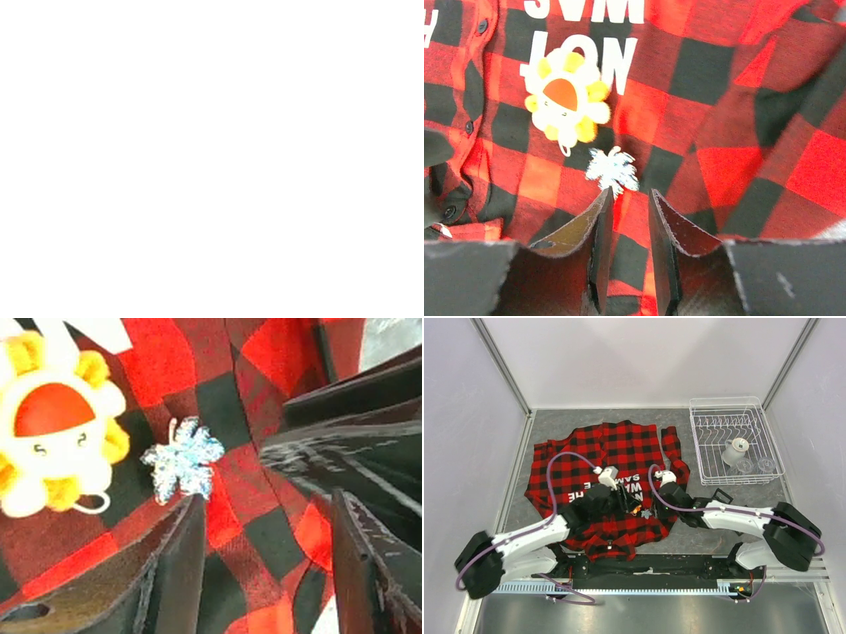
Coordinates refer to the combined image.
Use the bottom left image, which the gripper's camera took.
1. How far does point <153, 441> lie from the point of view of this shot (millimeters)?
About 245 millimeters.
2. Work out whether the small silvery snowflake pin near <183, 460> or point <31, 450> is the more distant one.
The small silvery snowflake pin near <183, 460>, I'd say.
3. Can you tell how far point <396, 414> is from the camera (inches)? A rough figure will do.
Somewhere near 7 inches.
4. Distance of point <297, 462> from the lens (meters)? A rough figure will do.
The camera is 0.22 meters from point <297, 462>.
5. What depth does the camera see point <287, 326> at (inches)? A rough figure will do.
11 inches from the camera.
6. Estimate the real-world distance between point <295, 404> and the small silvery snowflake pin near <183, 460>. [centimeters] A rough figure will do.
Best guess: 6 centimeters.
